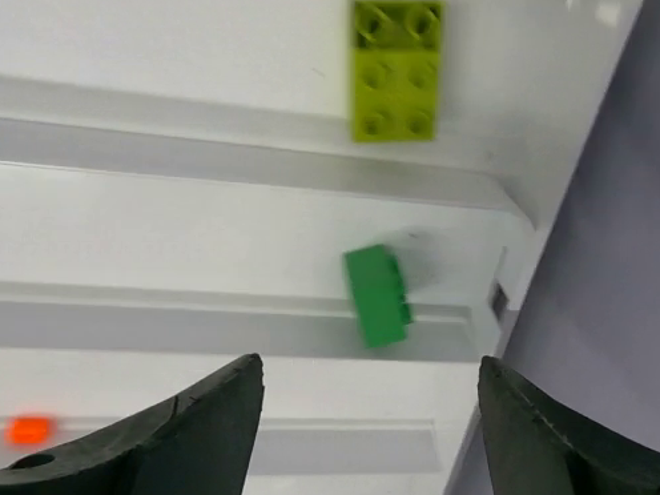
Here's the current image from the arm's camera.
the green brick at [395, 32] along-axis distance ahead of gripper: 9.6 cm
